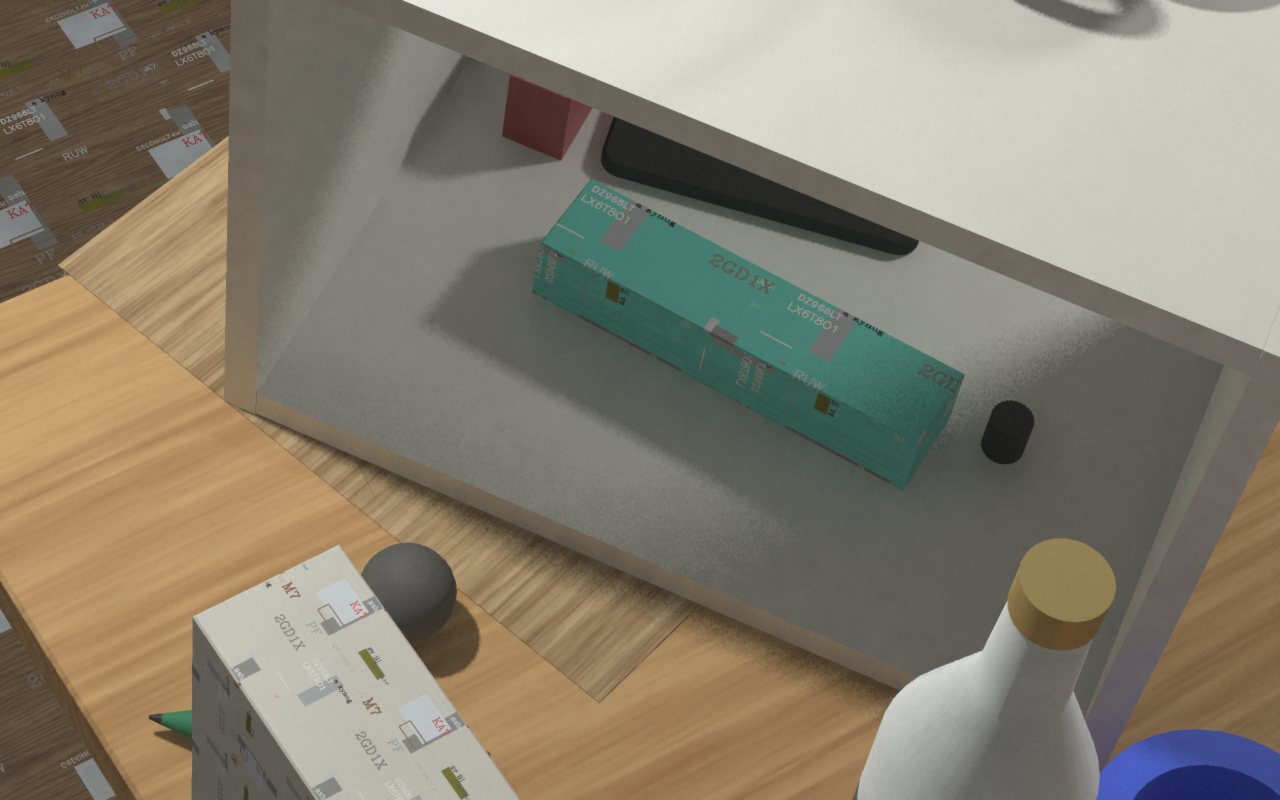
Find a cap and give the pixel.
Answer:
(1007,432)

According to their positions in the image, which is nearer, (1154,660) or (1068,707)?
(1068,707)

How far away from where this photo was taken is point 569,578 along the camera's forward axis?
1278mm

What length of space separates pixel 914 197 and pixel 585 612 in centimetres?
29.6

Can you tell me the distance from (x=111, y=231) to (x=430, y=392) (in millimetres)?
166

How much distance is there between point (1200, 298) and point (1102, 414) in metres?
0.309

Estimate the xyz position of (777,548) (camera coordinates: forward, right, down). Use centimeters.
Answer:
(128.1, 5.7, 6.1)

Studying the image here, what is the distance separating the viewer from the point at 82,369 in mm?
1310

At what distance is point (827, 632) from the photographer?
126.0 centimetres

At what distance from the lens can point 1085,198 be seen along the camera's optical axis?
105.4 centimetres

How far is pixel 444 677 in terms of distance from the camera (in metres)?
1.245

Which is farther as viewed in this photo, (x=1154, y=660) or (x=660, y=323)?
(x=660, y=323)

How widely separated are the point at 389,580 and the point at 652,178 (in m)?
0.252

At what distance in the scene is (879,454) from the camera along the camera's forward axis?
1.295 m

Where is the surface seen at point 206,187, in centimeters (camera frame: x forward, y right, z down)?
(137.3, -19.2, -9.4)

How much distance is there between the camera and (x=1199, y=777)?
1.216 meters

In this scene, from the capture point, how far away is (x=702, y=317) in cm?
130.0

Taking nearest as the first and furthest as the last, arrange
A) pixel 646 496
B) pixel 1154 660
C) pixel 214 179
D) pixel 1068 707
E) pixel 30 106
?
1. pixel 1068 707
2. pixel 1154 660
3. pixel 646 496
4. pixel 214 179
5. pixel 30 106
